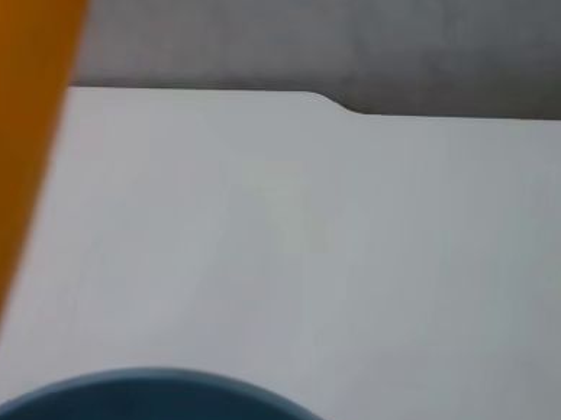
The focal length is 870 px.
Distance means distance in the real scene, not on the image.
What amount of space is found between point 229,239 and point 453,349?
174 millimetres

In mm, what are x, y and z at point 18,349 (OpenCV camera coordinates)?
(-154, 82, 511)

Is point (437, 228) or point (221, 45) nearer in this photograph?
point (437, 228)

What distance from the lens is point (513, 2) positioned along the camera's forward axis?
530mm

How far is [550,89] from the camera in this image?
565 millimetres

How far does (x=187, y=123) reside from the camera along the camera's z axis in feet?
2.213

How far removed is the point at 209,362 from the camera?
0.455 metres

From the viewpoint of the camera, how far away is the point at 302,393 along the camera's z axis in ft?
1.377

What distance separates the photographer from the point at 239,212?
56.0cm

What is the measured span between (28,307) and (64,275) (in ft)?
0.102

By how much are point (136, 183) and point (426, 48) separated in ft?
0.724

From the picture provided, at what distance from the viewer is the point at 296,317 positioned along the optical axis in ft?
1.522

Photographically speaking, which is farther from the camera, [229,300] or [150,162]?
[150,162]

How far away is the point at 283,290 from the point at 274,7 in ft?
0.736

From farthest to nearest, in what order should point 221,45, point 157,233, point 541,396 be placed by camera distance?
1. point 221,45
2. point 157,233
3. point 541,396

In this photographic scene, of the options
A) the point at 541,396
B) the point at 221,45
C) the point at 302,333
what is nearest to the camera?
the point at 541,396

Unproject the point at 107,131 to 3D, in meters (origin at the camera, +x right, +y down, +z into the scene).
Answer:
(-0.138, -0.063, 0.702)

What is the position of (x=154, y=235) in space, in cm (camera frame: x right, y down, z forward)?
(-8.2, 1.6, 56.7)

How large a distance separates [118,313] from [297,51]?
0.240m

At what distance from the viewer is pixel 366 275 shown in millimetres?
475

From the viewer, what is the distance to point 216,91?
69.5 centimetres

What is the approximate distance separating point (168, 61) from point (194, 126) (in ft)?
0.224

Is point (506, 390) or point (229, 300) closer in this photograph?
point (506, 390)
